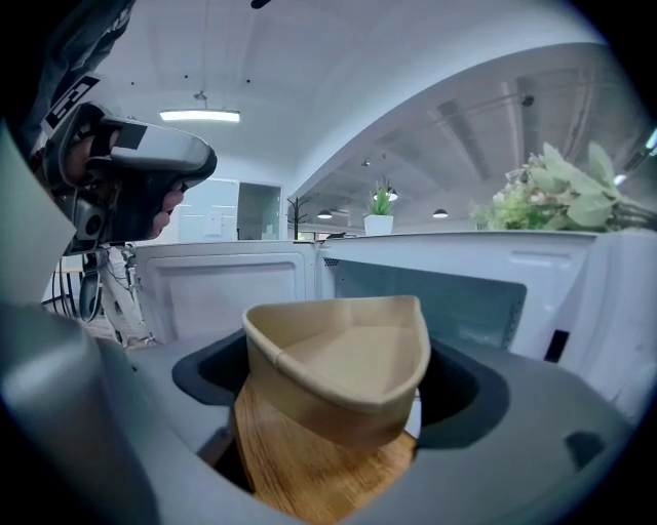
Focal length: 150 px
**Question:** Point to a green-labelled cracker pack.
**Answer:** No green-labelled cracker pack in view.

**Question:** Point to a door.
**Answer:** <222, 298>

